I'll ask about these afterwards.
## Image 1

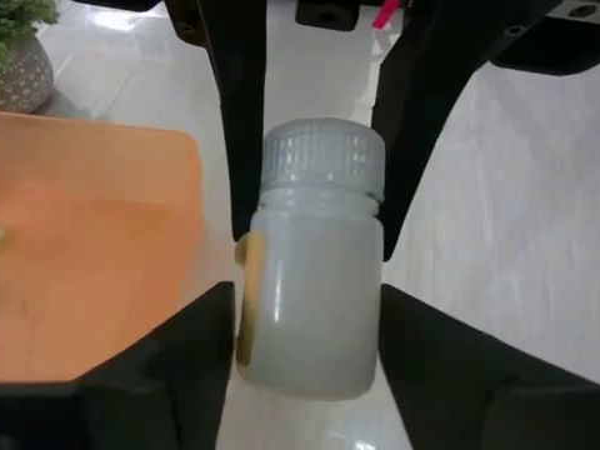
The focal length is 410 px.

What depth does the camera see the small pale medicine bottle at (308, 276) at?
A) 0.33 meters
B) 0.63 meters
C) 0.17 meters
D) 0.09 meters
D)
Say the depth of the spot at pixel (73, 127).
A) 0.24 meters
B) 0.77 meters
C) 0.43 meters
A)
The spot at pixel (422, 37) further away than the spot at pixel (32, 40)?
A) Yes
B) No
B)
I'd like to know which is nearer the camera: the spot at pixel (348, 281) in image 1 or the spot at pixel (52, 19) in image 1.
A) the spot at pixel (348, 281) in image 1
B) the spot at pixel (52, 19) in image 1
A)
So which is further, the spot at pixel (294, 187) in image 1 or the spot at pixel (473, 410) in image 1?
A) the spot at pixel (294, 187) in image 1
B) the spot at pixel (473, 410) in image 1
A)
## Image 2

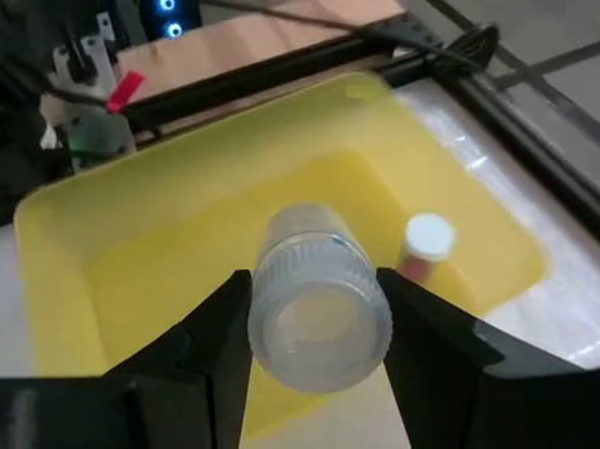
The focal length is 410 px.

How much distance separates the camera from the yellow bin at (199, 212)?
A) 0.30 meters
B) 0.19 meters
A)
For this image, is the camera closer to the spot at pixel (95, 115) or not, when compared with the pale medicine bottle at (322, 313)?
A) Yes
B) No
B)
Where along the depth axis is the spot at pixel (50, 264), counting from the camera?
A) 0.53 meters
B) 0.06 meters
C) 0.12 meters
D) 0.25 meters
D)
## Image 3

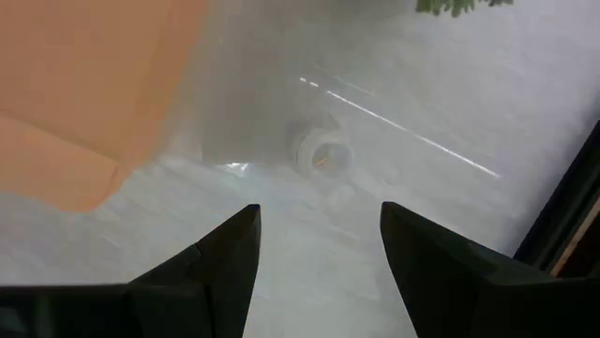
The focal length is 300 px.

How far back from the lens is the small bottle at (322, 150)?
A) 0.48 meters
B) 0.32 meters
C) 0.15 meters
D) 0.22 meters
D)
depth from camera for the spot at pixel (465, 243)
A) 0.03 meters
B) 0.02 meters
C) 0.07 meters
C)
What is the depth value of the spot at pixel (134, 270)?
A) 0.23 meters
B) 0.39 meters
A)
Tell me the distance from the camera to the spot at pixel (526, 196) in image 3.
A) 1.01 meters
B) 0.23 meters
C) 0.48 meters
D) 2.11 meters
B)
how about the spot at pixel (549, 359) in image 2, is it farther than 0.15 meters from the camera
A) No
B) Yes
A)
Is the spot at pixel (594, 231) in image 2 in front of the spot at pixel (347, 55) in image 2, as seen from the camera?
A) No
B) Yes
B)
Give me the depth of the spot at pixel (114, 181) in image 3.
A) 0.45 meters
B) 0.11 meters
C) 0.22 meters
C)
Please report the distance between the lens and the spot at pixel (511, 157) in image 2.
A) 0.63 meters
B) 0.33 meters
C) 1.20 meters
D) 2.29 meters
B)
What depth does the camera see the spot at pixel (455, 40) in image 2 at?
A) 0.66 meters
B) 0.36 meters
B)
